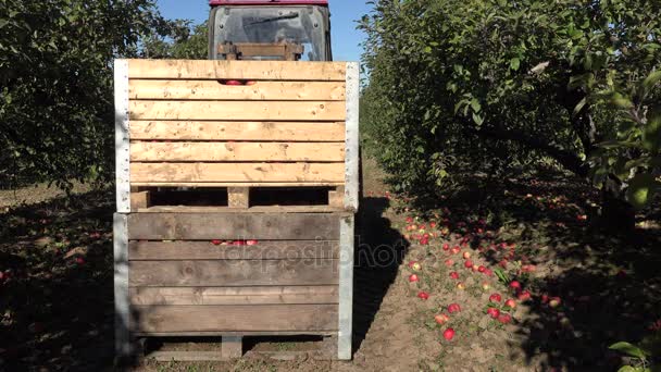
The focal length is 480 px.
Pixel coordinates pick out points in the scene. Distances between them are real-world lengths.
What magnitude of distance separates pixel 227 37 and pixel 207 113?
9.34ft

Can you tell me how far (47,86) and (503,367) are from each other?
582 centimetres

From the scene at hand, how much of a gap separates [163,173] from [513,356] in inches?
124

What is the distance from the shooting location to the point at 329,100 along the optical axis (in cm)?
359

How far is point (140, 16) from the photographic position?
23.0 feet

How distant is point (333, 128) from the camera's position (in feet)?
11.9

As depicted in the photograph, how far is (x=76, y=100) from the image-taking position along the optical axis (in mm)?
6004

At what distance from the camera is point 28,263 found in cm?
595

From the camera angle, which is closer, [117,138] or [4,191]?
[117,138]

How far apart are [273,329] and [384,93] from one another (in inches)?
188

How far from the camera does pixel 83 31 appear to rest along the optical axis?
6.34 meters

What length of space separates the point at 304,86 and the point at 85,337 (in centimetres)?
304

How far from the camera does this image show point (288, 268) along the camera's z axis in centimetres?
377

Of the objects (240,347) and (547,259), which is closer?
(240,347)

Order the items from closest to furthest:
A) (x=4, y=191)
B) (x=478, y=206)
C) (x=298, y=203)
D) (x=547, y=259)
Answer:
(x=298, y=203)
(x=547, y=259)
(x=478, y=206)
(x=4, y=191)

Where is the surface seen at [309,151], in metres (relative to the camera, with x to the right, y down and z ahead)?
(-0.16, -0.26, 3.61)

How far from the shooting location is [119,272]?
3.68 metres

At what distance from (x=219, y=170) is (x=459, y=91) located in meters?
2.52

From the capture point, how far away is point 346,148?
364cm

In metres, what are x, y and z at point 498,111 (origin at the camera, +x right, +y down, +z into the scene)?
(1.94, -0.86, 5.56)

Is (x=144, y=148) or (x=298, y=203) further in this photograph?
(x=298, y=203)

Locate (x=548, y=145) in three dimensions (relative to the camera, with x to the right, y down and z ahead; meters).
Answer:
(2.76, -0.52, 6.09)

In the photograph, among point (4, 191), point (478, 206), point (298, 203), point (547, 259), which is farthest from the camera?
point (4, 191)
